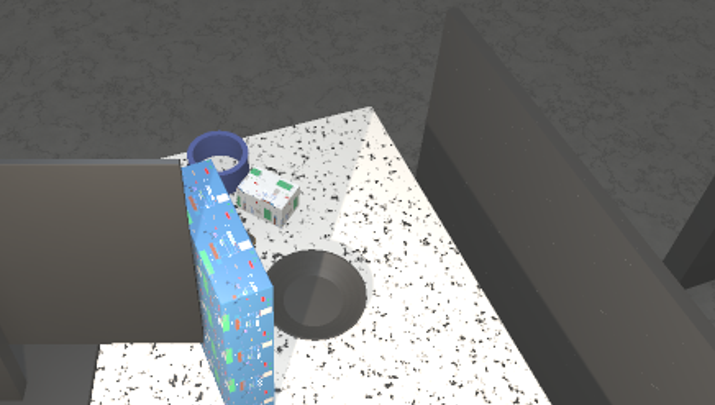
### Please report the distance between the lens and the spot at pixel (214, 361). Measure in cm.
Roughly 98.3 centimeters

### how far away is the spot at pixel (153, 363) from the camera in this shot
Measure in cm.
Roughly 104.6 centimeters

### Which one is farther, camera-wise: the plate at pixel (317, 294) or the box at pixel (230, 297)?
The plate

